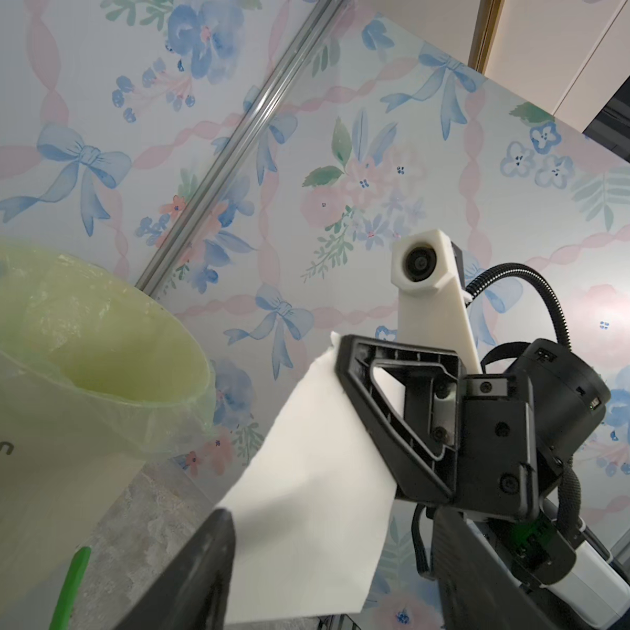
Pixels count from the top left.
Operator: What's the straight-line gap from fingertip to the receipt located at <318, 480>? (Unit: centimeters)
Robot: 1.9 centimetres
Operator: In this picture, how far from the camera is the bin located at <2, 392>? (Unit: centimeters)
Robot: 25.7 centimetres
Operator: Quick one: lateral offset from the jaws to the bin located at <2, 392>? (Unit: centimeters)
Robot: left by 24.2 centimetres
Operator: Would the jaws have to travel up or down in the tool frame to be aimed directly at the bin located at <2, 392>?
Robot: down
